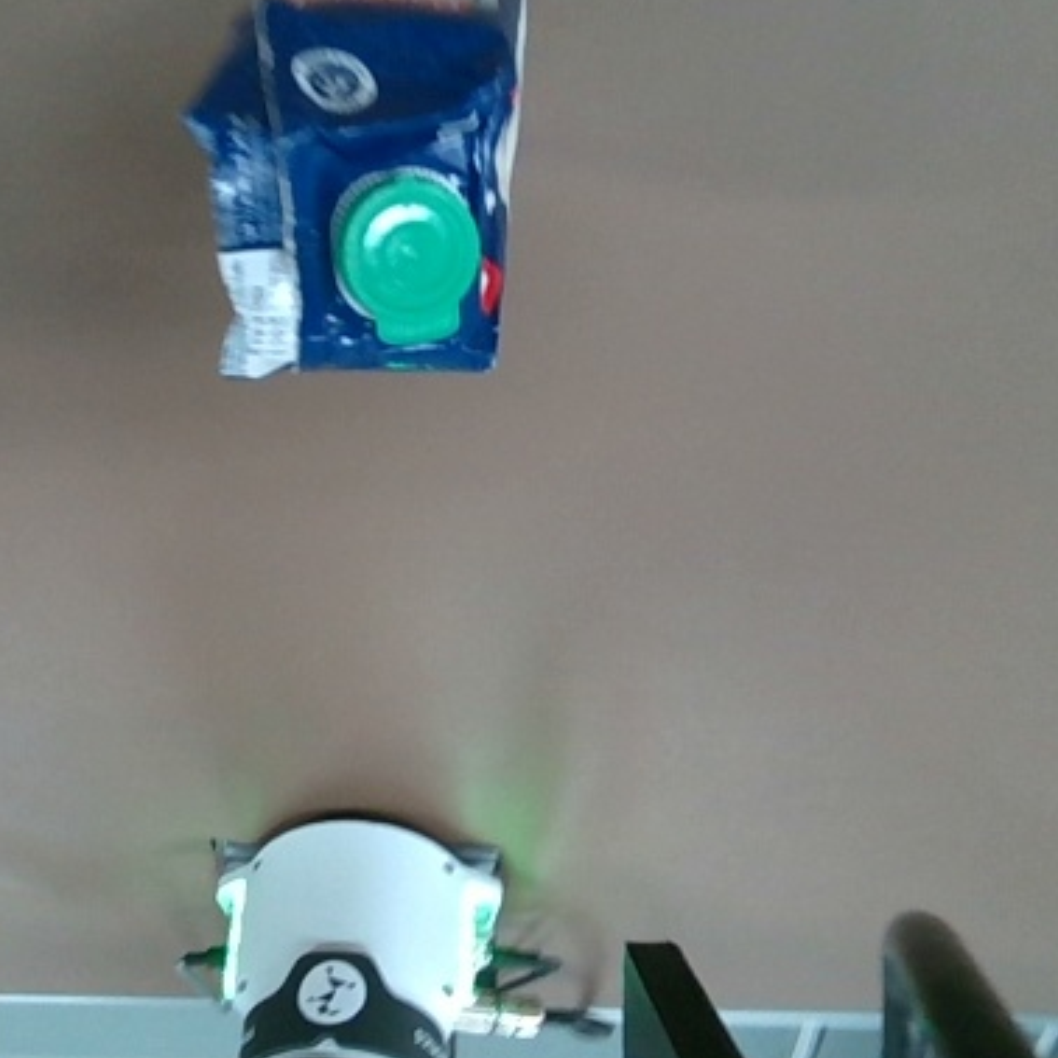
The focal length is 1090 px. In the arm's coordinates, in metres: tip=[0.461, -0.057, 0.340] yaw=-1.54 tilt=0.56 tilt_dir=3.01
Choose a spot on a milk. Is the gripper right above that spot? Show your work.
Milk: at (387, 155)
Where the gripper would land: (422, 190)
Error right in the image ≈ 0.001 m
Error up in the image ≈ 0.076 m
Image right, in the arm's axes = (cos(yaw), sin(yaw)) = (cos(-1.54), sin(-1.54)) = (0.031, -1.000)
Image up, in the arm's axes = (-sin(yaw), cos(yaw)) = (1.000, 0.031)
Move = error right × image right + error up × image up = 0.001 × (0.031, -1.000) + 0.076 × (1.000, 0.031) = (0.076, 0.001) m
Target = tip + move = (0.461, -0.057) + (0.076, 0.001) = (0.537, -0.056) m
Distance to move = √(0.076² + 0.001²) = 0.076 m
Lined up (within 0.02 m)? 0.076 ≥ 0.02, so no
